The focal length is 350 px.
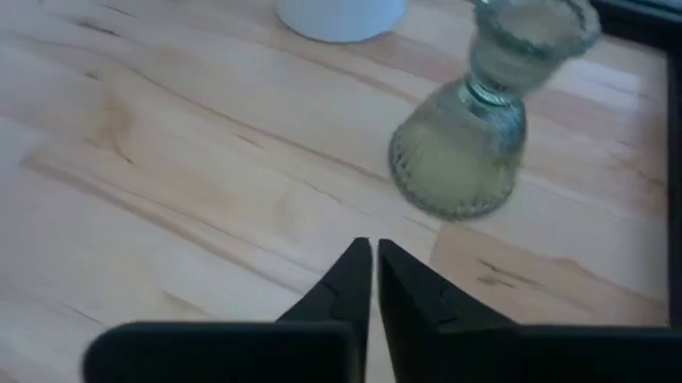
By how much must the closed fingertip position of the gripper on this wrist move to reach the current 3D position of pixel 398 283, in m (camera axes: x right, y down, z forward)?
(0.001, 0.001, -0.034)

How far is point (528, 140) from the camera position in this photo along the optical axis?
20.0 centimetres

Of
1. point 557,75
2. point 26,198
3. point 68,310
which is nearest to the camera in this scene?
point 68,310

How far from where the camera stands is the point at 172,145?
7.55 inches

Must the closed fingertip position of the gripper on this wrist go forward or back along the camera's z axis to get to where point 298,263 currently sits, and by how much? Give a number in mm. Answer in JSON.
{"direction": "forward", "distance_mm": 55}

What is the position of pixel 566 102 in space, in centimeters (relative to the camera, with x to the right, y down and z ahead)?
(13.9, -5.7, 21.3)

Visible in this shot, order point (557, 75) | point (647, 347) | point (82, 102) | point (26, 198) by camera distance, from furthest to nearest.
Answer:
point (557, 75)
point (82, 102)
point (26, 198)
point (647, 347)

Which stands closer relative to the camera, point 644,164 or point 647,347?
point 647,347

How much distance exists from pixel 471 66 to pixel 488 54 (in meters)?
0.01

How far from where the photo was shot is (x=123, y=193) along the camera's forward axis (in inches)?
6.99

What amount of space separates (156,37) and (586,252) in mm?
285

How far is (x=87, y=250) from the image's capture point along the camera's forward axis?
16.3 centimetres

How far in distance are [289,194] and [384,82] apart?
0.314 ft

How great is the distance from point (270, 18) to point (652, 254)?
264 millimetres

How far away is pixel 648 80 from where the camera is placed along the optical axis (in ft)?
0.73

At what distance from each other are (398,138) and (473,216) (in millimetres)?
57

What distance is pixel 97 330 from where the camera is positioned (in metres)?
0.15

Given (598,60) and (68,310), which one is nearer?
(68,310)

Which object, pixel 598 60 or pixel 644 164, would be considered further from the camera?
pixel 598 60

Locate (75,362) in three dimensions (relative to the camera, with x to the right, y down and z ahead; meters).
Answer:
(-0.110, 0.069, 0.142)

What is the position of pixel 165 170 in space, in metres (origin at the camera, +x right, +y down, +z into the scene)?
(-0.094, -0.012, 0.184)

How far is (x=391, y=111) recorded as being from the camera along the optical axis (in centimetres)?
20.7

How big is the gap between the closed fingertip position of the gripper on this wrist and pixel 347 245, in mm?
60

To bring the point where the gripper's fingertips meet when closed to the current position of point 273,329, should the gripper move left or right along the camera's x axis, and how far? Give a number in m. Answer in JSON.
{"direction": "left", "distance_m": 0.017}

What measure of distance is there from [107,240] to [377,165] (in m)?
0.14

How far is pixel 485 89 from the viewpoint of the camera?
0.13 meters

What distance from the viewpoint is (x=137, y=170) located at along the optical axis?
0.18 meters
